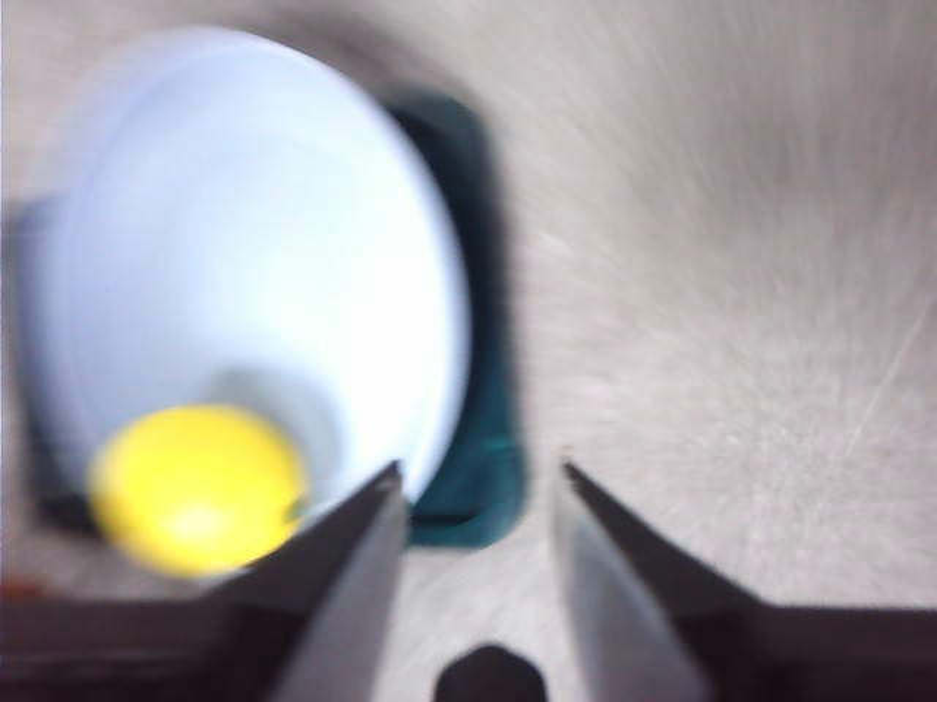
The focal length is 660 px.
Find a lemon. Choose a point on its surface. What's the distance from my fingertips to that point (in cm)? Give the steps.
Where the fingertips would meet: at (485, 507), depth ≈ 12.3 cm
Lemon: at (199, 489), depth ≈ 22.1 cm
Ahead = object depth - fingertip depth = 22.1 - 12.3 = 9.8 cm
Right of the fingertips ≈ -9.4 cm
Down from the fingertips ≈ 1.7 cm
Distance = sqrt(ahead^2 + right^2 + down^2) = sqrt(9.8^2 + (-9.4)^2 + 1.7^2) = 13.7 cm
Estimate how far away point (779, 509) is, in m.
0.202
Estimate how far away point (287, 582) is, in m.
0.084
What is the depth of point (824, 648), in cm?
5.4
